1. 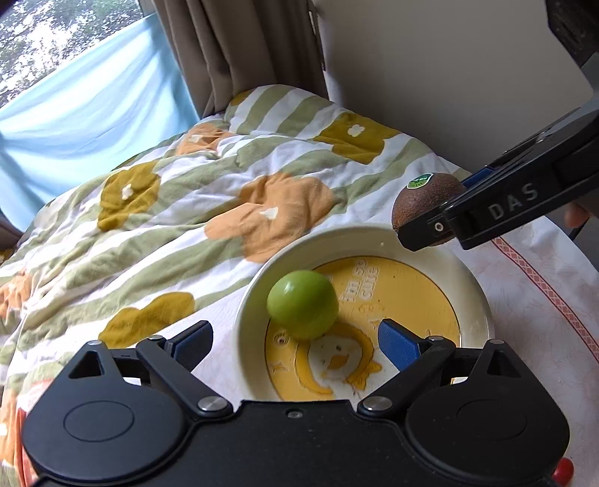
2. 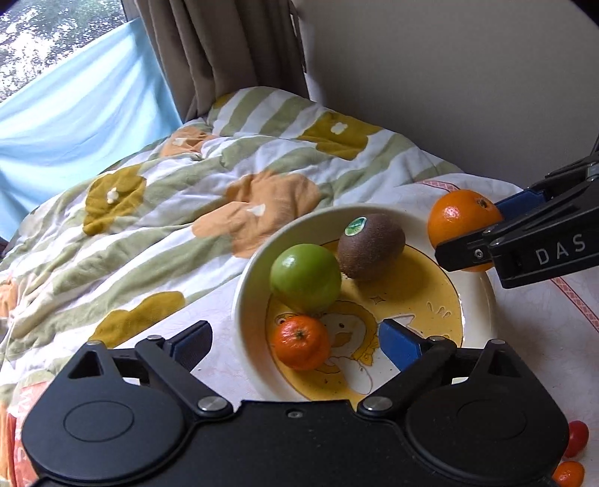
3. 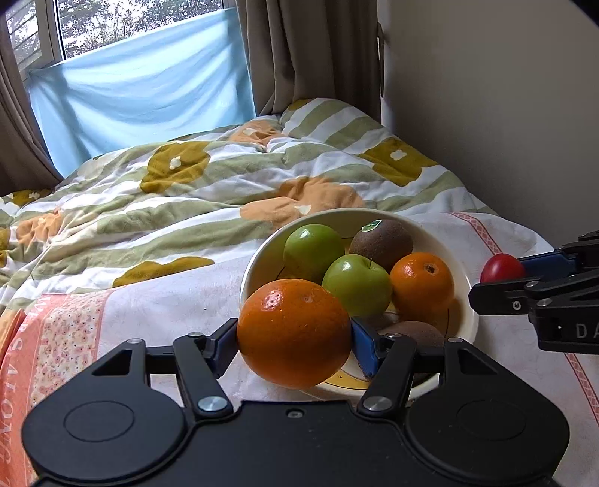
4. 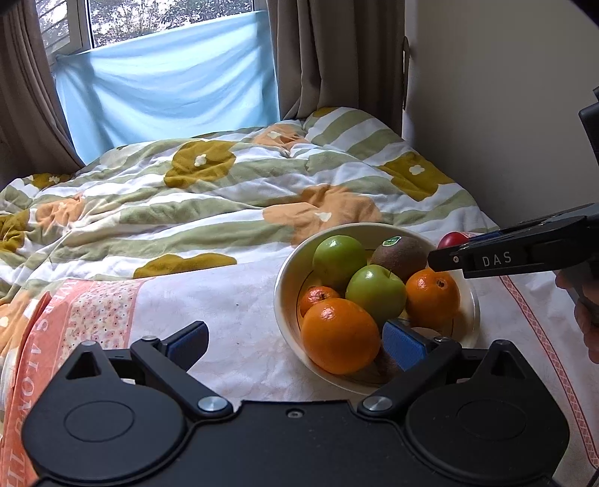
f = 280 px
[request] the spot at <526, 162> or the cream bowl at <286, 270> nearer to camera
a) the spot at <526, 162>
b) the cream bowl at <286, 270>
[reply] b
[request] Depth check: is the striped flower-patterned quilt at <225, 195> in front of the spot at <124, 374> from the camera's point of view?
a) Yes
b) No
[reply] b
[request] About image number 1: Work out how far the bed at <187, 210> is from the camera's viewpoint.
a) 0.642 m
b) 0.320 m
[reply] a
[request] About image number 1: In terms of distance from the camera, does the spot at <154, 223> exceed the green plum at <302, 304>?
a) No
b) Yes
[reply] b
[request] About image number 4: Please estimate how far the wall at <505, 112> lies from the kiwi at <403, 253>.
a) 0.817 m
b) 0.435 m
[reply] a
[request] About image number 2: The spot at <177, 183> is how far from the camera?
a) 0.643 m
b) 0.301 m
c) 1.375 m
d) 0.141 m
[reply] a
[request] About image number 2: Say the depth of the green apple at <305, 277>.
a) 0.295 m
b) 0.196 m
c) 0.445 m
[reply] b
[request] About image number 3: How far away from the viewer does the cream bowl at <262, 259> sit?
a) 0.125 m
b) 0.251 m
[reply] b
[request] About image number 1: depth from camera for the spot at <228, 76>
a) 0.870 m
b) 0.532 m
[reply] a
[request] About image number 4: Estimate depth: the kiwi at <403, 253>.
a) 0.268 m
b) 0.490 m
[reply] a
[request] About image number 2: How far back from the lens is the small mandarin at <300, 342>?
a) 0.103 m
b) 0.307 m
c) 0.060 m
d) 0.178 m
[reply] d
